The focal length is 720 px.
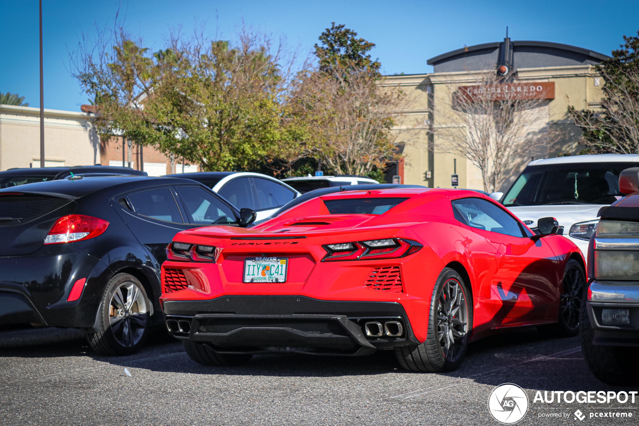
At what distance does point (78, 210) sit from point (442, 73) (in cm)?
4592

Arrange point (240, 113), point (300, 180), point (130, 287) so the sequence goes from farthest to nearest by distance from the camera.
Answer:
point (240, 113) → point (300, 180) → point (130, 287)

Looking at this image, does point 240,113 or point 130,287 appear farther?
point 240,113

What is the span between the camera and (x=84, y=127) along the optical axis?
1913 inches

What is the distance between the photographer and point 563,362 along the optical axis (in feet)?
19.1

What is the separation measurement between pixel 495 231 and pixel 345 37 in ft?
145

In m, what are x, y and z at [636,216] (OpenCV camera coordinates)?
(1.93, 0.02, 4.39)

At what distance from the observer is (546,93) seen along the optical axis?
161 feet

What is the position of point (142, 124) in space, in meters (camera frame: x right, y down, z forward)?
(-8.29, -4.16, 33.78)

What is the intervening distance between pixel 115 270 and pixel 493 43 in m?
50.4

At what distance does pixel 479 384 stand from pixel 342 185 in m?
9.57

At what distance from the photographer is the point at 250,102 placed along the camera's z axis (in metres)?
27.8

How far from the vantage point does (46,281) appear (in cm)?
601

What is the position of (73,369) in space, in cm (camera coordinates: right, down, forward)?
(-201, 128, 591)

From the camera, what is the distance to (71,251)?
6109 millimetres

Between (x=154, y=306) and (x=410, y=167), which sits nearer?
(x=154, y=306)

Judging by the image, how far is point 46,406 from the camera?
15.4ft

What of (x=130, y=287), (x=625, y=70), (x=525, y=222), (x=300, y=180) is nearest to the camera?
(x=130, y=287)

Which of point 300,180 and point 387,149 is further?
point 387,149

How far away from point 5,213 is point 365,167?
36526 mm

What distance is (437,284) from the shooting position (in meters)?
5.07

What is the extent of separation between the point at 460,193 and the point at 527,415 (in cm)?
233

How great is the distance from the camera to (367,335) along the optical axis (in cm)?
489
